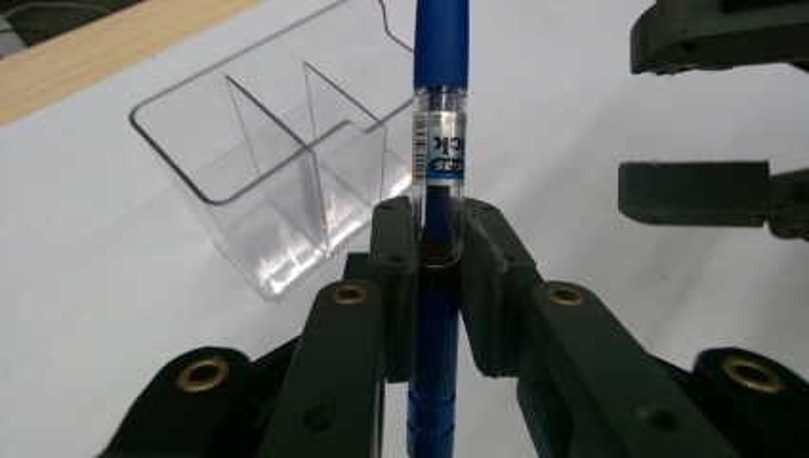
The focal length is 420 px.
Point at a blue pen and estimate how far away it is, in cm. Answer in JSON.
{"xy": [435, 357], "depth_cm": 10.3}
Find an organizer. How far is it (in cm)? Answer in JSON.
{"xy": [277, 134], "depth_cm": 17.7}
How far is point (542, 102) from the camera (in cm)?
32.5
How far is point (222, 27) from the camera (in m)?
0.336
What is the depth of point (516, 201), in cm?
27.6
